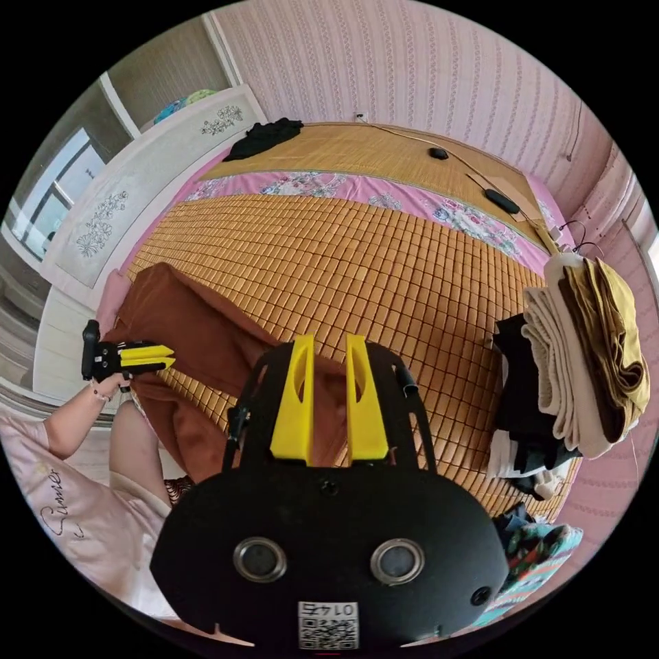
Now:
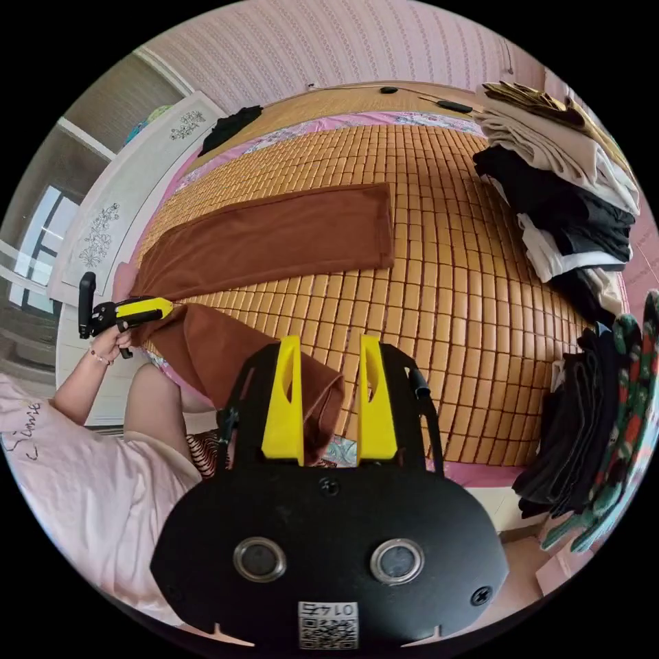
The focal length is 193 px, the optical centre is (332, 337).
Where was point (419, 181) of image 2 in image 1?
[430, 338]
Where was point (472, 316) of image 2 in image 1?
hidden
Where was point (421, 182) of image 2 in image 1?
[431, 341]
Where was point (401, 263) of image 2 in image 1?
hidden
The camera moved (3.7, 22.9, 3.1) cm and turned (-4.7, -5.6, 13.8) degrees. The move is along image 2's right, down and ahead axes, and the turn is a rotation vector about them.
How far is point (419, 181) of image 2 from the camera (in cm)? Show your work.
Match in image 1: (430, 338)
Lens distortion: too large to triangulate
Estimated depth ~ 27.8 cm
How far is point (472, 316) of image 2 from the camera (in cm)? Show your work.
Match in image 1: hidden, so can't triangulate
Estimated depth ~ 21.7 cm
